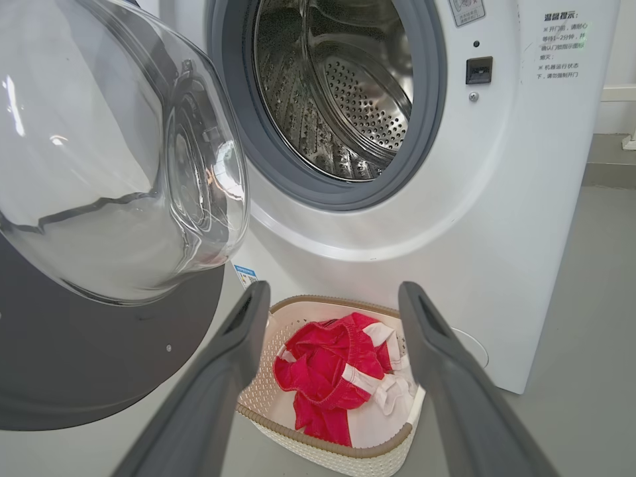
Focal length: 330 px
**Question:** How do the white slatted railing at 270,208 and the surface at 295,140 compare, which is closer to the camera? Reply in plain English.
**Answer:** This photo doesn't show any white slatted railing.

**Question:** For the surface at 479,330 and the surface at 254,456, which is farther from the camera? Reply in plain English.
**Answer:** Comparing the surface at 479,330 with the surface at 254,456, the object at greater depth is the surface at 254,456.

**Question:** distance from camera to the surface at 446,159? Reply in plain English.
**Answer:** From where the picture was taken, the surface at 446,159 is about 35.0 cm away.

**Question:** Next: depth of the clothes at 324,371 minus depth of the surface at 471,157. Reply in plain English.
**Answer:** The clothes at 324,371 are farther from the camera than the surface at 471,157 by 15.0 cm.

